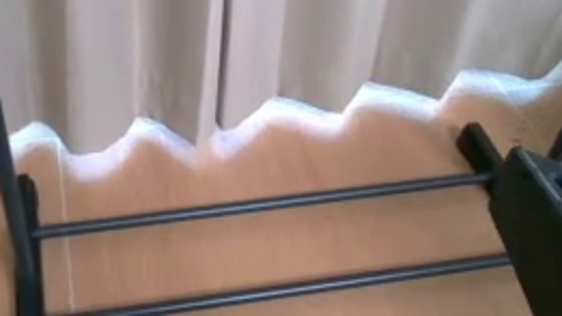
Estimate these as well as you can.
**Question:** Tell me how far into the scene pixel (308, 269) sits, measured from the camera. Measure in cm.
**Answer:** 106.0 centimetres

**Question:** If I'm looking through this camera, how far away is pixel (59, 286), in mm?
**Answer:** 983 millimetres

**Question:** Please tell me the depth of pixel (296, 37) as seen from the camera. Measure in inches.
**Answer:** 47.9 inches

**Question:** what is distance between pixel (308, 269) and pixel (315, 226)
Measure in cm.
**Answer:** 8.9 centimetres

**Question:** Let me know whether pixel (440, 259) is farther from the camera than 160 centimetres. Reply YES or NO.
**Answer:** NO

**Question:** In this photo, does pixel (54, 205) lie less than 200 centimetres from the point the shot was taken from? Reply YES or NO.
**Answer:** YES

